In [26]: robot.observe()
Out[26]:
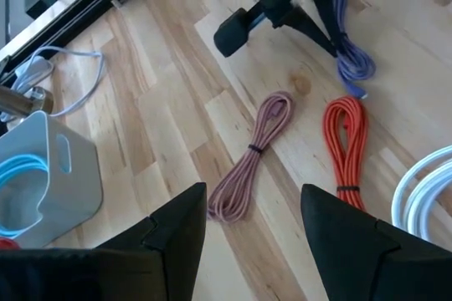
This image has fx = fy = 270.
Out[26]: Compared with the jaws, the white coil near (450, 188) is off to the right.
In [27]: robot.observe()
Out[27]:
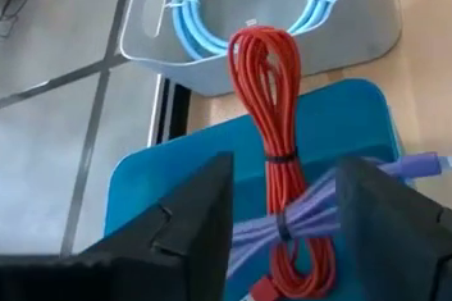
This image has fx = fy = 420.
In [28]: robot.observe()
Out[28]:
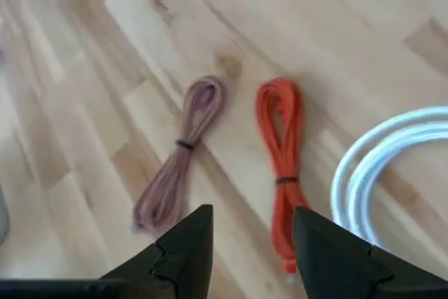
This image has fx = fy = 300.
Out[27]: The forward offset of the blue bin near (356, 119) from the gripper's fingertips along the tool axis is 4 inches.
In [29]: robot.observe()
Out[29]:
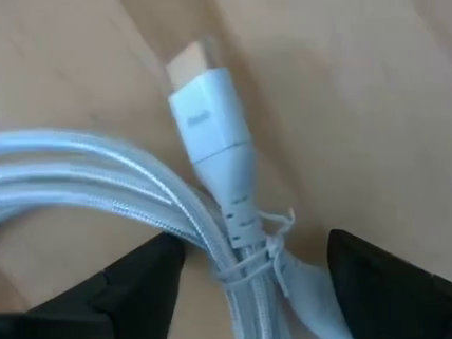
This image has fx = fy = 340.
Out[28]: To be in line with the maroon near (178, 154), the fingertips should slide 2 inches to the left.
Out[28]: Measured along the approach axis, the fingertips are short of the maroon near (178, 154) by 7 inches.
